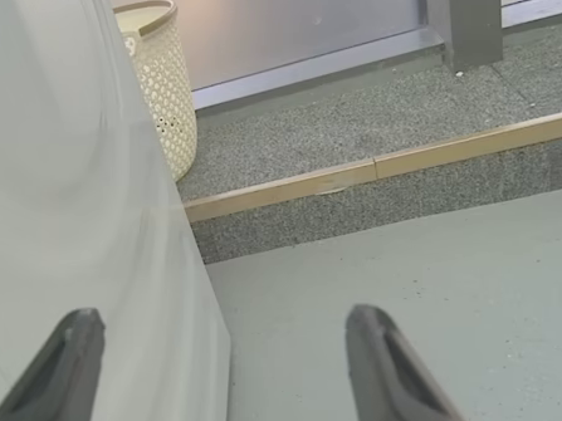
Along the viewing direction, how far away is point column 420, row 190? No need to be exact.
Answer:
about 99 cm
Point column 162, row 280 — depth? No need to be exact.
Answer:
about 59 cm
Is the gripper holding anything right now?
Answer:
No, there is nothing between its fingers.
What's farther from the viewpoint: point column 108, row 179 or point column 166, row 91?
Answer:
point column 166, row 91
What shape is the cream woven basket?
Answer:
It is round, like a tub with an open top.
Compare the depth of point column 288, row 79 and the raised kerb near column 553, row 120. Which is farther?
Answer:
point column 288, row 79
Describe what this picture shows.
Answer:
Two blurry gripper fingers point over a pale grey-green floor towards a speckled grey step with a tan edge, with a cream basket on the step and a whitish sheet-like surface on the left.
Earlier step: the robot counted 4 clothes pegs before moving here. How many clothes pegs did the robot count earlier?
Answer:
4 clothes pegs
